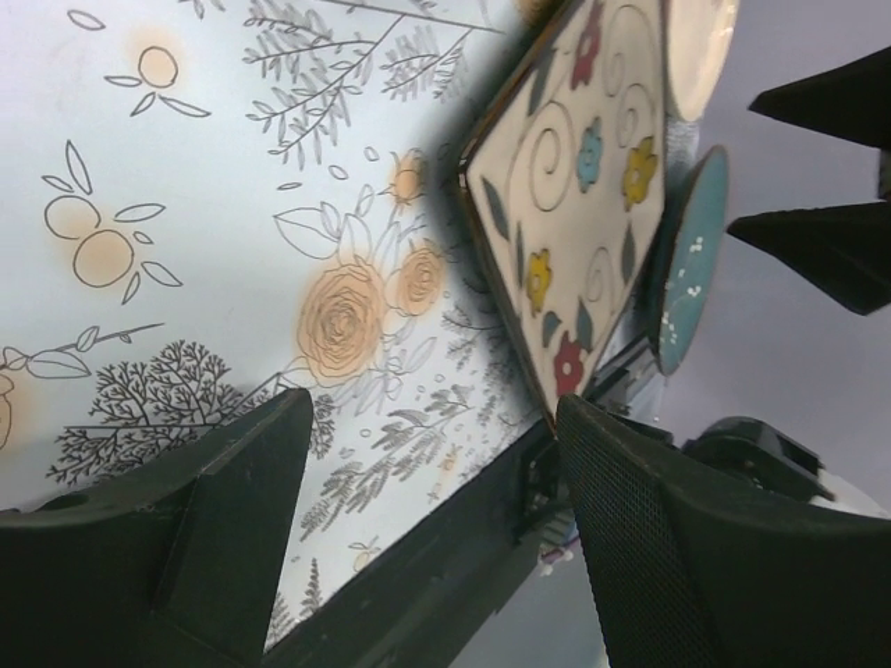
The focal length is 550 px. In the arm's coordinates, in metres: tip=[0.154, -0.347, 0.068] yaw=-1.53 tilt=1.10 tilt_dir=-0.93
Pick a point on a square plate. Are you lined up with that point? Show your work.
Square plate: at (561, 166)
Going straight down, the gripper lands at: (309, 370)
Offset right in the picture ~ 0.155 m
Offset up in the picture ~ 0.056 m
Picture right, in the arm's axes = (cos(yaw), sin(yaw)) = (cos(-1.53), sin(-1.53)) = (0.041, -0.999)
Picture up, in the arm's axes = (-sin(yaw), cos(yaw)) = (0.999, 0.041)
Move = offset right * picture right + offset up * picture up = 0.155 * (0.041, -0.999) + 0.056 * (0.999, 0.041) = (0.062, -0.153) m
Goal = tip + move = (0.154, -0.347) + (0.062, -0.153) = (0.216, -0.500) m
Distance to move = sqrt(0.062**2 + (-0.153)**2) = 0.165 m
Lined up (within 0.02 m)? 0.165 >= 0.02, so no
